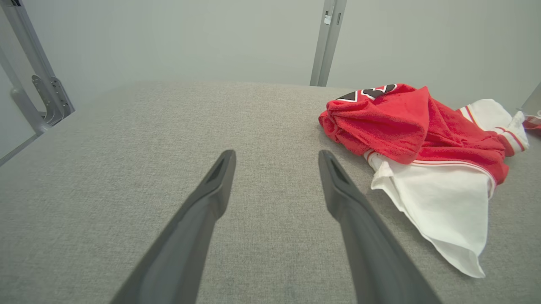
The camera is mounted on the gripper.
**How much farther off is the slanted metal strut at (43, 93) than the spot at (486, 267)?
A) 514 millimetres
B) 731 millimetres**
A) 514 millimetres

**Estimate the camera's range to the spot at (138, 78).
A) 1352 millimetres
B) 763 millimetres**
B) 763 millimetres

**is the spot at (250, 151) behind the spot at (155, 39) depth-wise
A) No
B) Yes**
A) No

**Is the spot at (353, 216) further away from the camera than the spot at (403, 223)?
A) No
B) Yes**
A) No

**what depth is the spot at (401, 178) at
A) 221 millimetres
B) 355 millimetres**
A) 221 millimetres

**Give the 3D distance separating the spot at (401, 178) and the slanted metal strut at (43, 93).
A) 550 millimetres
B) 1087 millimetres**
B) 1087 millimetres

